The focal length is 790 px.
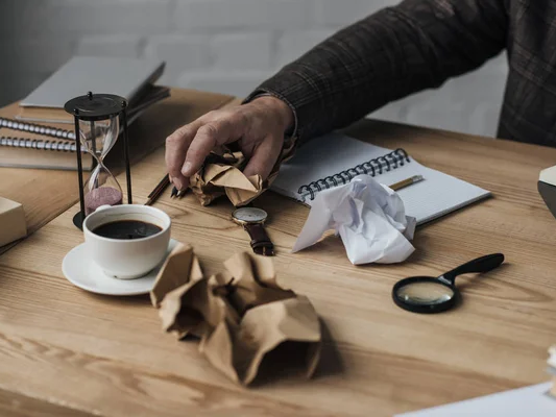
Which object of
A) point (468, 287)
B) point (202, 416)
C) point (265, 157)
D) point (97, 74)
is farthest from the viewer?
point (97, 74)

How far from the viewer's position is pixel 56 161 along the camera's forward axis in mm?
1209

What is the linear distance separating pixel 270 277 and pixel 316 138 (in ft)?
1.88

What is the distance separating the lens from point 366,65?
1.39 m

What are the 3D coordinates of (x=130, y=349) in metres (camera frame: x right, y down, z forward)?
(-0.14, 0.14, 0.77)

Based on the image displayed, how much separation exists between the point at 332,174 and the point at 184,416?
1.85ft

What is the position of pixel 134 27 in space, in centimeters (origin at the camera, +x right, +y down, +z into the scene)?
(-41, -52, 226)

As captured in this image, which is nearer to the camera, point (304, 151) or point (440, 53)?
point (304, 151)

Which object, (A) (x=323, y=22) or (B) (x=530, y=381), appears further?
(A) (x=323, y=22)

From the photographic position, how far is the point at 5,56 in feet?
7.62

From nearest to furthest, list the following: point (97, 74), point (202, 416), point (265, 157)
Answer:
point (202, 416) < point (265, 157) < point (97, 74)

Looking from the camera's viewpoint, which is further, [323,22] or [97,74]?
[323,22]

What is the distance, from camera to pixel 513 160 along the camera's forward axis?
1.28m

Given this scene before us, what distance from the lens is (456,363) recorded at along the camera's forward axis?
0.76 metres

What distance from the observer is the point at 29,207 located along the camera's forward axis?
108 centimetres

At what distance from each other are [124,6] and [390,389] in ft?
5.81

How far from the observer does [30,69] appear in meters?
2.34

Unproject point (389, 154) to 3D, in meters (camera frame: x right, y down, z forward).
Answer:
(0.17, -0.08, 1.22)

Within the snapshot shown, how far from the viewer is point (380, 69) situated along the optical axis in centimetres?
140

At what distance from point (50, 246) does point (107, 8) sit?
1.44 metres

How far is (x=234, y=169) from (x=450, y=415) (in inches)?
19.0

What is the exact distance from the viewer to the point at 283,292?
801mm

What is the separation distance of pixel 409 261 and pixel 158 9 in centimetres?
149
